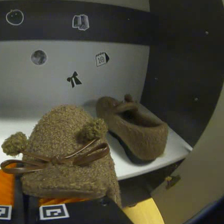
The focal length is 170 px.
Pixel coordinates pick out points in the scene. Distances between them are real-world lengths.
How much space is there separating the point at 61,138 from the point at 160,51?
418mm

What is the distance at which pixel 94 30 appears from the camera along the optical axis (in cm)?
37.5

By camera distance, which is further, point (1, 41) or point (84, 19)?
point (84, 19)

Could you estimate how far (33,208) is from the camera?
0.076 m

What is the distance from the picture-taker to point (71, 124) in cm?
15.7

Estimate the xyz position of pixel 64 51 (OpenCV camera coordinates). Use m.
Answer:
(-0.107, -0.167, 0.366)

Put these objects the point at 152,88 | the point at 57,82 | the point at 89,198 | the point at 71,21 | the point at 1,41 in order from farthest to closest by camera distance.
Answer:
the point at 152,88
the point at 57,82
the point at 71,21
the point at 1,41
the point at 89,198

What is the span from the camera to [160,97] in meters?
0.478

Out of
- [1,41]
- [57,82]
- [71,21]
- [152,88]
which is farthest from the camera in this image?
[152,88]

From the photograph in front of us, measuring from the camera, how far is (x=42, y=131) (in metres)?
0.144

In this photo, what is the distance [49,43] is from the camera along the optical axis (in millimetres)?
337

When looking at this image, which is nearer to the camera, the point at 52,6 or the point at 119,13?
the point at 52,6

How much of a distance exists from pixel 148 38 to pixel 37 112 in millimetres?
409

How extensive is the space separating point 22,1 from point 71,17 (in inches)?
4.97

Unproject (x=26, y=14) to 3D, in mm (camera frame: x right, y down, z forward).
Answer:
(-168, -249, 274)

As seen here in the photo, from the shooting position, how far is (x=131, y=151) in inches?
11.82

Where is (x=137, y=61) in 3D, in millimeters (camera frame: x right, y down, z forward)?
(87, -162, 485)

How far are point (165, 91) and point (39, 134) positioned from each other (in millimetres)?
395

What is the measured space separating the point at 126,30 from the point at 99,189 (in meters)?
0.439

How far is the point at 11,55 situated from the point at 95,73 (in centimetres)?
22.8

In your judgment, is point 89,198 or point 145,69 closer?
point 89,198

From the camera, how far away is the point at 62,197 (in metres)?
0.096

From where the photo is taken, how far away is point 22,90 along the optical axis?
36.9 cm
